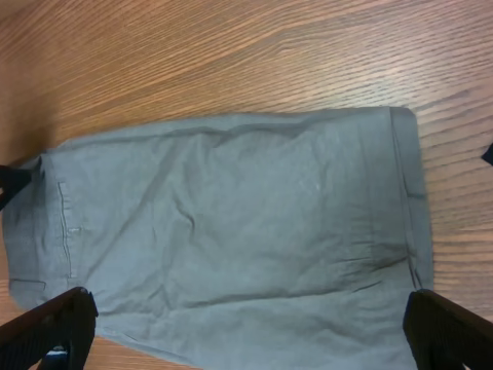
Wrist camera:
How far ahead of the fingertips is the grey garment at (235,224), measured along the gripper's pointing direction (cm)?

23.7 cm

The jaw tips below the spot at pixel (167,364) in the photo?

No

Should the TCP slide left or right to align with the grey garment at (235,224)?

Left

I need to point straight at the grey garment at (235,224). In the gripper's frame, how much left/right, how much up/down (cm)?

Left 1.7 cm, then down 11.8 cm

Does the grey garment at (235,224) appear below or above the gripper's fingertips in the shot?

Above

